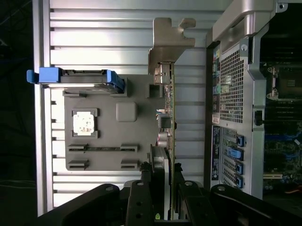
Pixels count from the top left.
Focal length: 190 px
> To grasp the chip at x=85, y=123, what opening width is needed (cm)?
Something like 4.5 centimeters.
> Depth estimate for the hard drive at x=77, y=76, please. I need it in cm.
Approximately 25.2 centimeters.
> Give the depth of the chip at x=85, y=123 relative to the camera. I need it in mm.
Looks like 388 millimeters.
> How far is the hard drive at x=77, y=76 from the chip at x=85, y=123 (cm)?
About 15.7 centimeters.
